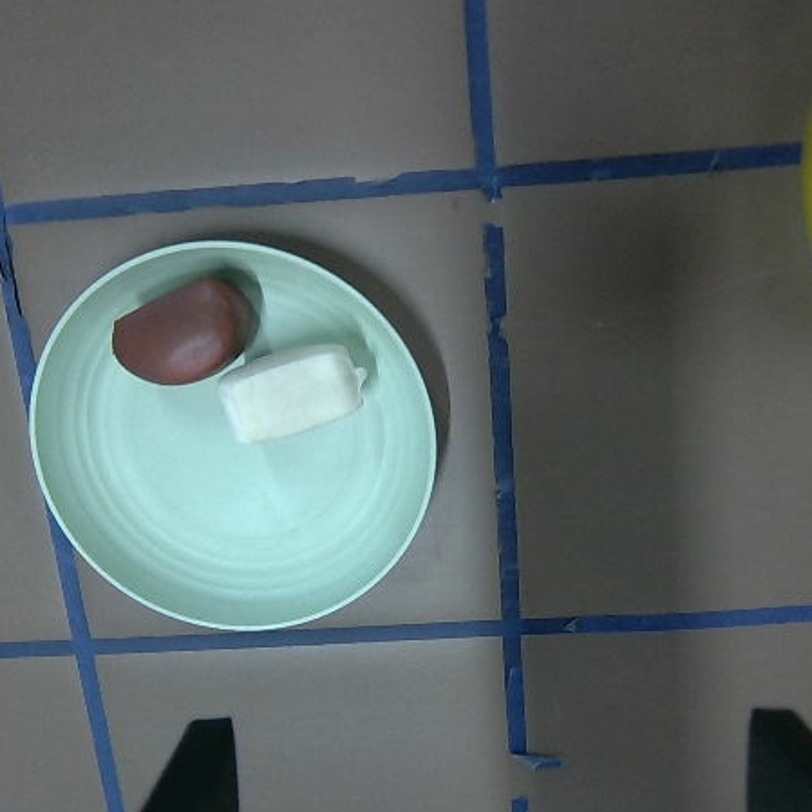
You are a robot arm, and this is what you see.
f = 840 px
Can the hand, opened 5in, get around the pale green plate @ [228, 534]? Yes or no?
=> no
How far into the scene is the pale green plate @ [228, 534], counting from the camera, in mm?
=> 445
